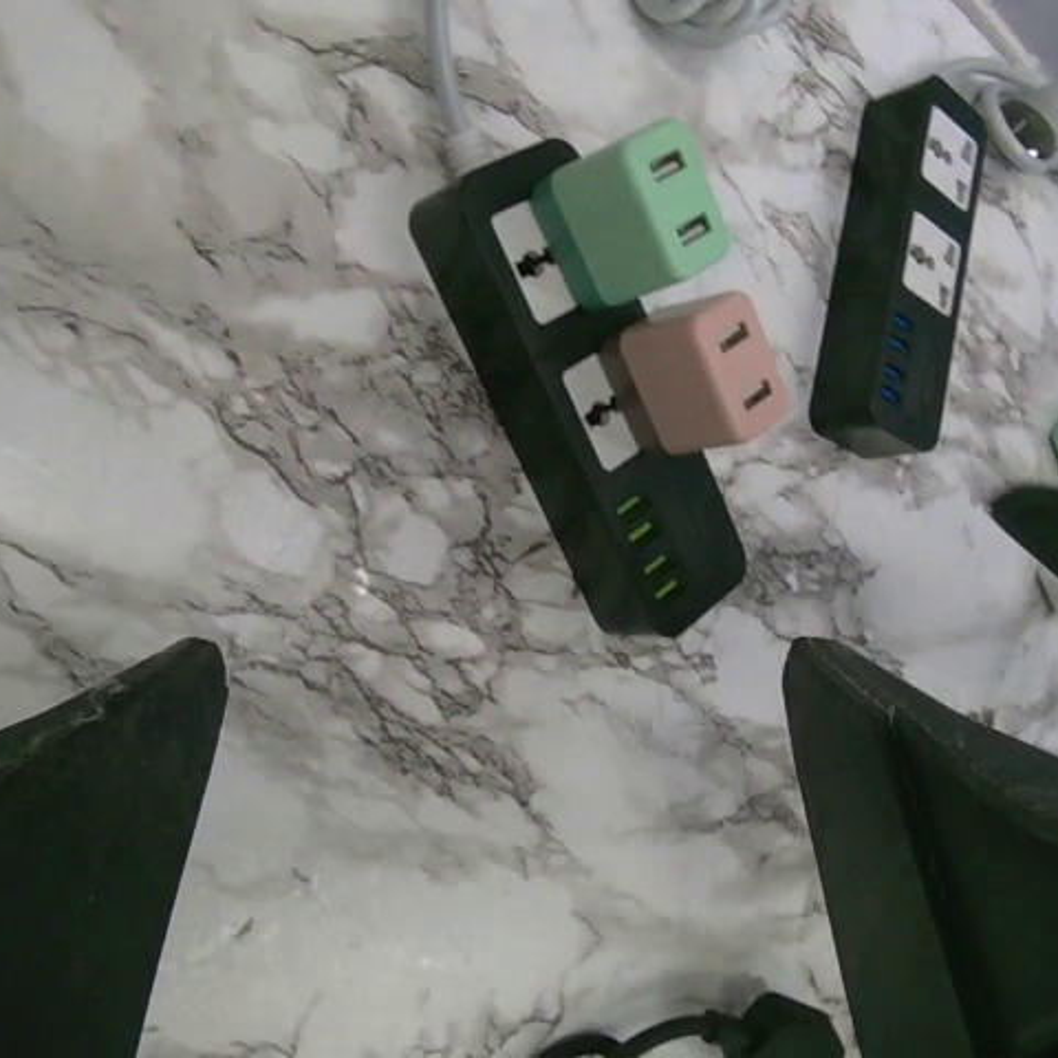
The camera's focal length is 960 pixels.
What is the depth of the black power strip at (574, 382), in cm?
29.8
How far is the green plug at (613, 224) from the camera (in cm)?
27.9
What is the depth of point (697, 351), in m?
0.27
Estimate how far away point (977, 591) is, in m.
0.47
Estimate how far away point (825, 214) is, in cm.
40.6
